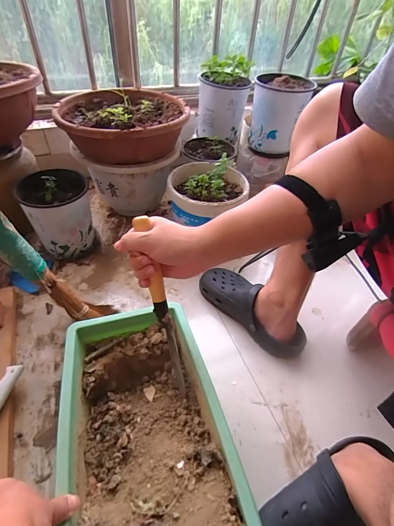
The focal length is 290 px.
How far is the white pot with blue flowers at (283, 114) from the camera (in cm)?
82.3
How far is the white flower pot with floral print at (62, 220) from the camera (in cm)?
72.4
